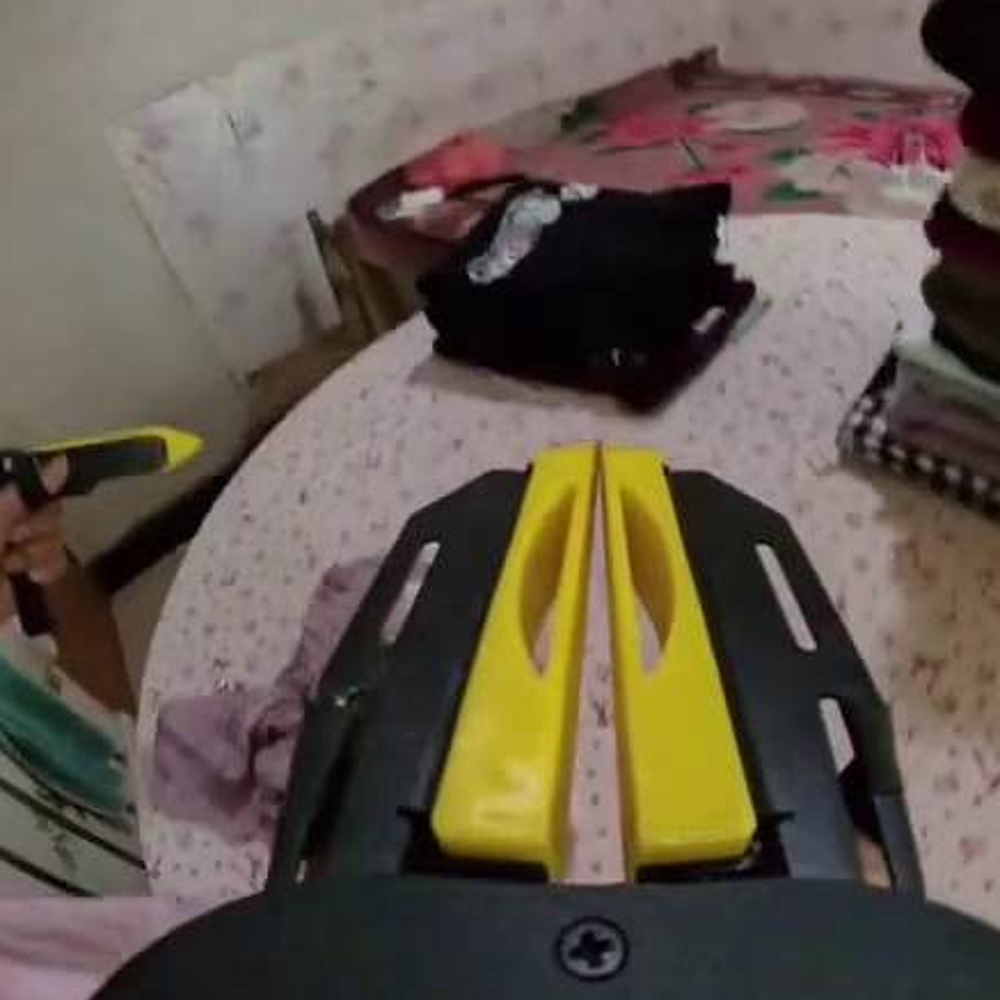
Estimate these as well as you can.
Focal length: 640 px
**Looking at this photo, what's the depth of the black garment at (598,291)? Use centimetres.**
66.7

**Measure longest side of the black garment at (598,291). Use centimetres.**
41.9

